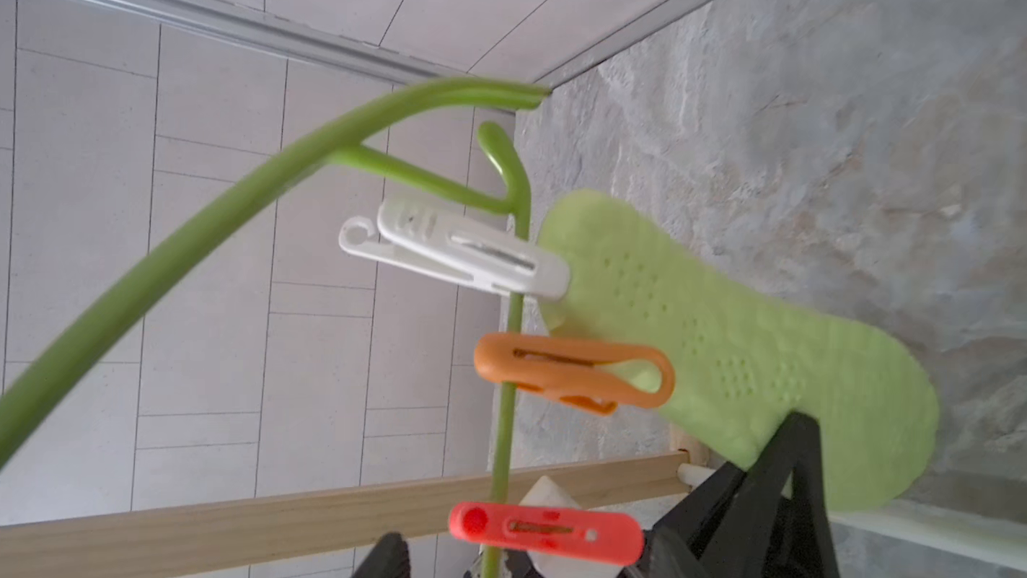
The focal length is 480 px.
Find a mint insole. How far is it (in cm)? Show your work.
Pixel: (761, 356)
Opposite edges: (690, 431), (759, 294)
Apparent span = √((759 − 690)² + (431 − 294)²) = 153 px
Actual span ≈ 5.8 cm
Distance from the camera = focal length × actual span / apparent span = 480 × 5.8 / 153 = 18.2 cm
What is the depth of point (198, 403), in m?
0.607
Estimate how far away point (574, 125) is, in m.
0.574
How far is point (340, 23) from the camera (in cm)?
58.5
